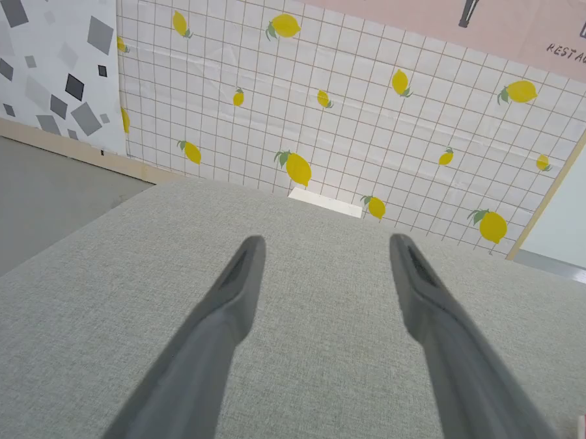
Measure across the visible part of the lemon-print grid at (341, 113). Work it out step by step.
True size ~ 125.2 cm
Edges: (120, 57), (559, 169)
Size in the image = sqrt((559 - 120)**2 + (169 - 57)**2) = 453 px
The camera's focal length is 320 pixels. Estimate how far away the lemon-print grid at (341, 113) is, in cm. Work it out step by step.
Depth = focal length * true size / size in the image = 320 * 125.2 / 453 = 88.4 cm
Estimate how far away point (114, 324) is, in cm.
22.8
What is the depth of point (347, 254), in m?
0.36
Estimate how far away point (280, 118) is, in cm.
89.9
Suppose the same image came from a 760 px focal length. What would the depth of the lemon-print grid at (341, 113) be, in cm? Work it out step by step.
Depth = focal length * true size / size in the image = 760 * 125.2 / 453 = 210.0 cm
